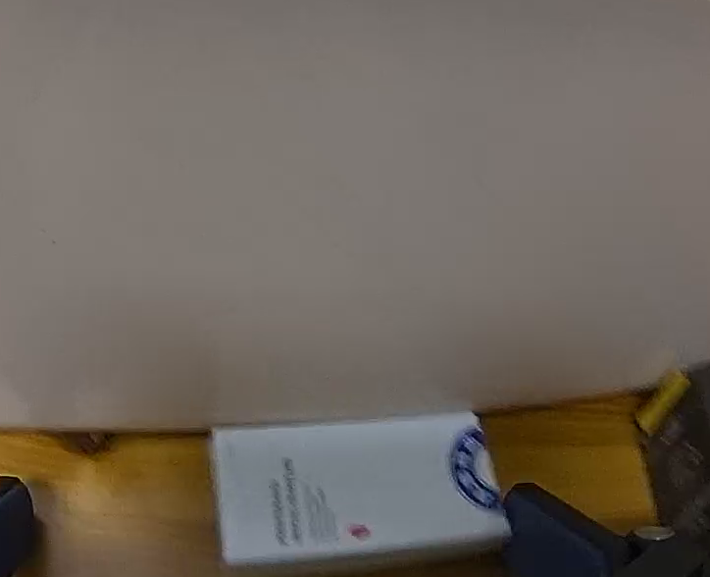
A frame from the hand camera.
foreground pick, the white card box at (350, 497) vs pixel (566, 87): Pixel (566, 87)
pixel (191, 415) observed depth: 6 inches
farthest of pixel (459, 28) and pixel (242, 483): Pixel (242, 483)
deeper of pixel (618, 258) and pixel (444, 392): Pixel (444, 392)
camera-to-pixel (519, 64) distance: 3 inches
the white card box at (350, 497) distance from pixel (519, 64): 4 inches
